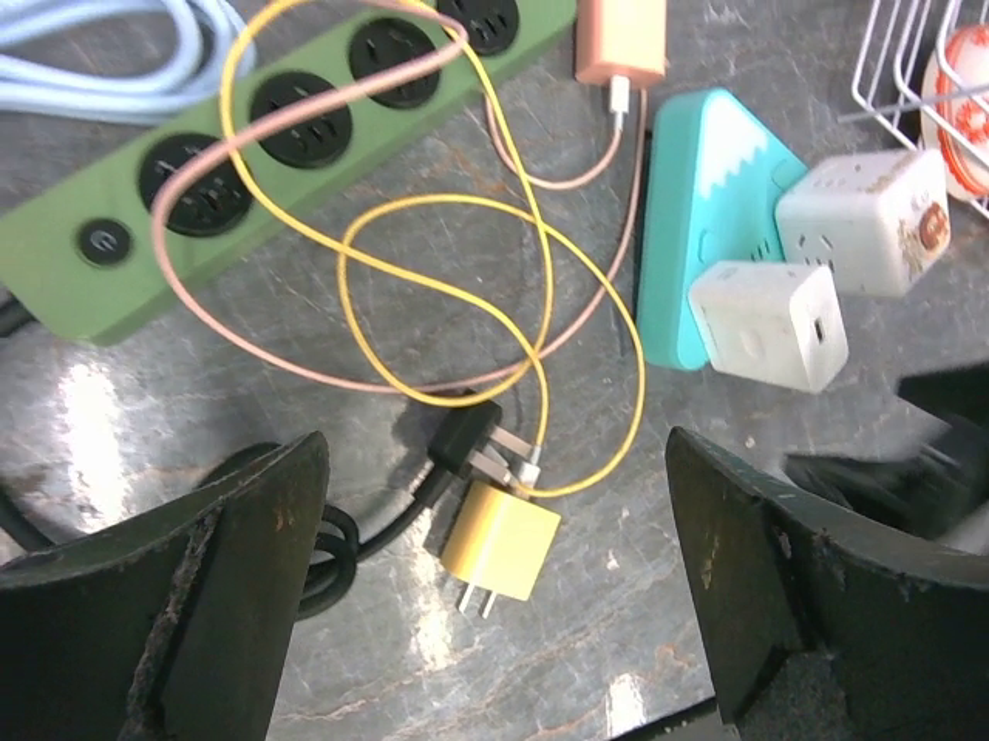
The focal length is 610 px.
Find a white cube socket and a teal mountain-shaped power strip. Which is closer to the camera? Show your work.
White cube socket: pixel (767, 317), depth ≈ 26.3 cm
Teal mountain-shaped power strip: pixel (722, 170), depth ≈ 29.2 cm
Comparison: 26.3 < 29.2
Answer: white cube socket
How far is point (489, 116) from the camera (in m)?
0.28
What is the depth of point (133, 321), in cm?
21.2
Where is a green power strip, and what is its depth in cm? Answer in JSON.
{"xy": [90, 301], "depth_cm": 19.6}
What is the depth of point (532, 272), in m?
0.30
